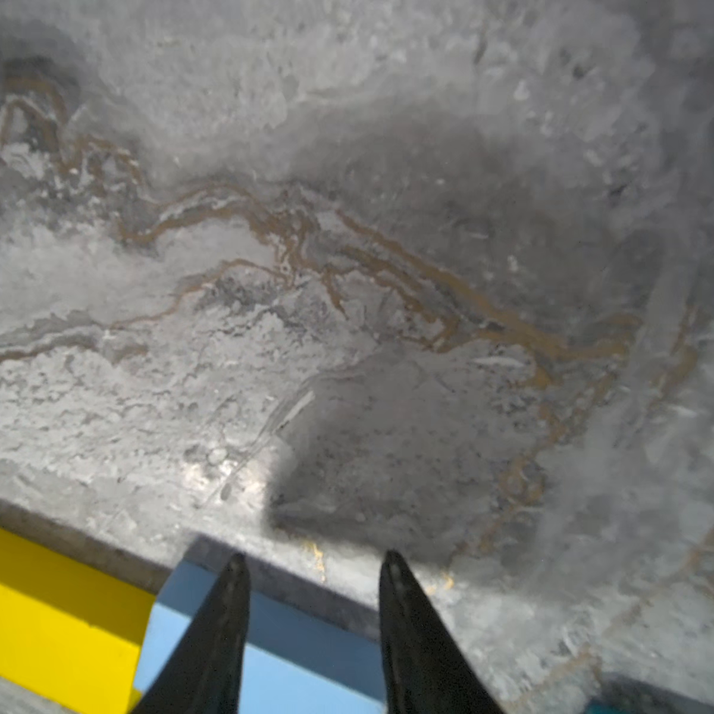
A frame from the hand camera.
[request] Which way and how far, horizontally and vertically, to line the fingers up with the yellow block at pixel (35, 618)?
[reply] Left by 7.5 centimetres and down by 1.7 centimetres.
[request] Which way and how far, horizontally and vertically, to line the fingers up with the light blue block at pixel (313, 667)?
[reply] Left by 0.2 centimetres and down by 2.2 centimetres.
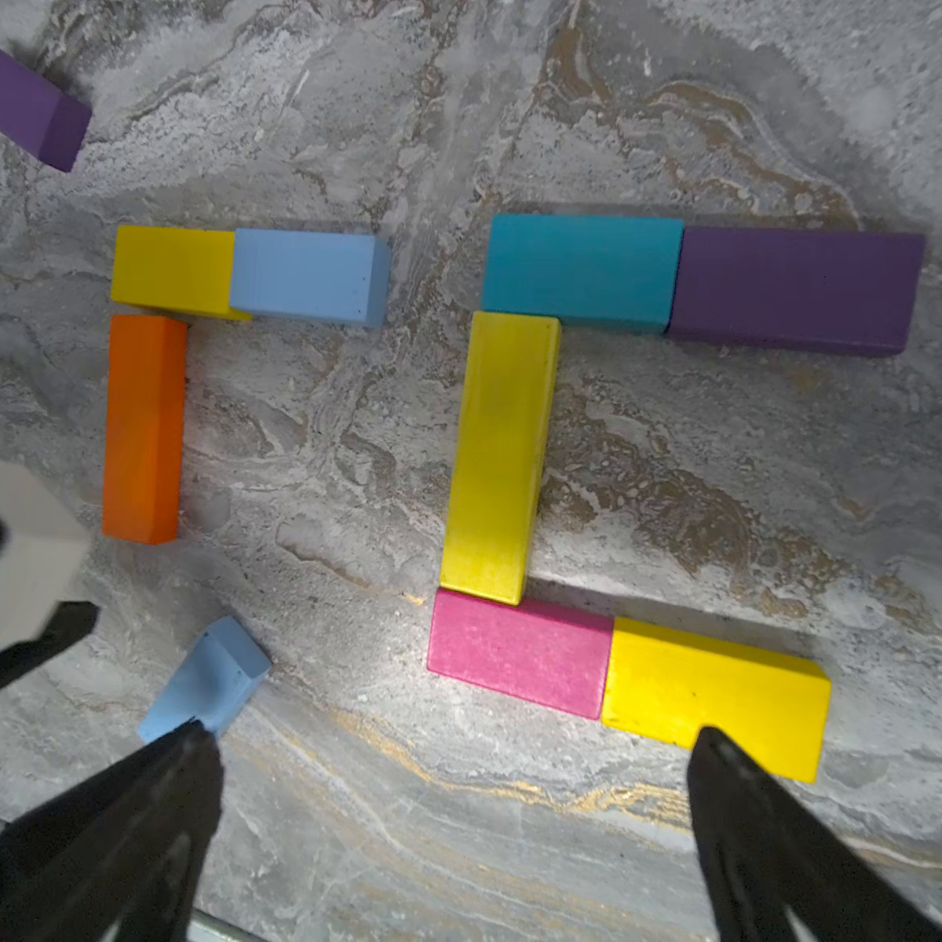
[request] Which way and how far, horizontally and vertically, to line the fingers up with the orange block at pixel (146, 355)?
[reply] Left by 13.4 centimetres and up by 2.7 centimetres.
[request] Which way and how far, horizontally and vertically, to line the fingers up with the yellow block at pixel (512, 345)?
[reply] Right by 1.5 centimetres and up by 4.2 centimetres.
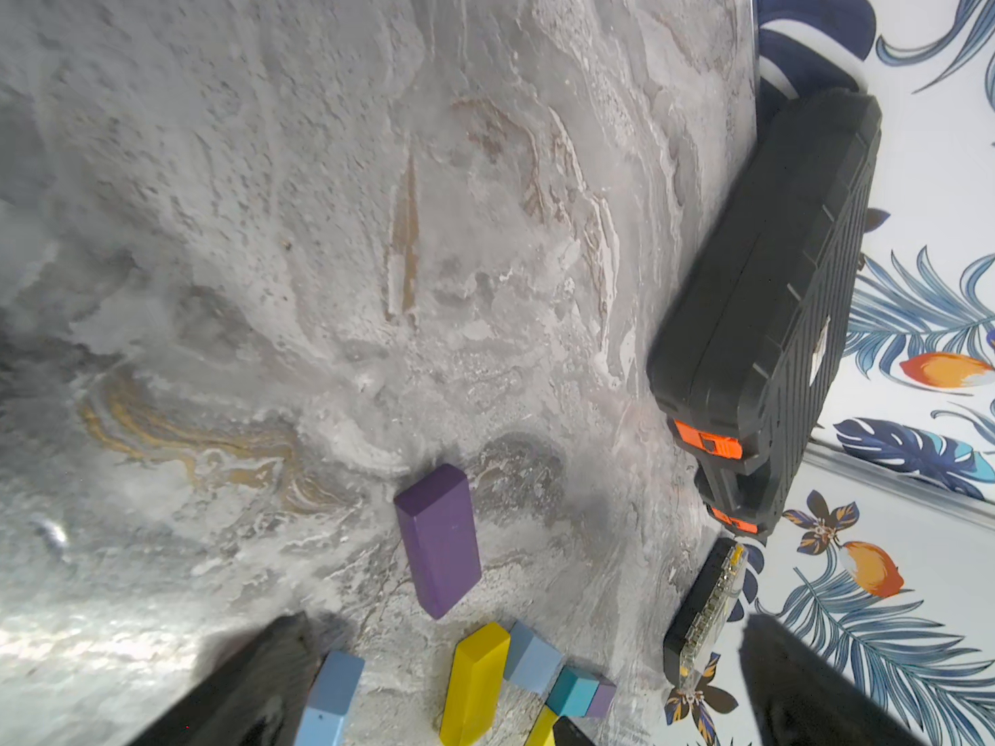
[request] Which way and how far, horizontally and vertically, to line the fingers up with the light blue block at pixel (534, 659)?
[reply] Right by 0.5 centimetres and down by 19.6 centimetres.
[request] Which way and how far, horizontally and vertically, to line the fingers up with the yellow block at pixel (484, 651)?
[reply] Left by 2.2 centimetres and down by 14.2 centimetres.
